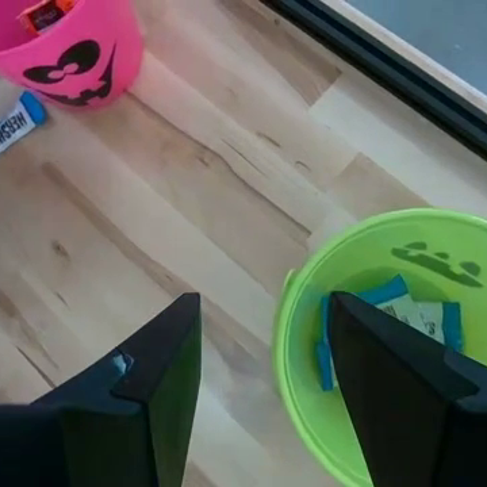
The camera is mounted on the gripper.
in-plane offset from the gripper's centerline to the pink cup at x=76, y=62 = Left: 126 mm, up: 65 mm
TCP lateral offset to the green cup at x=463, y=261 = Right: 125 mm
fingertip plane to the pink cup at x=76, y=62 = 246 mm
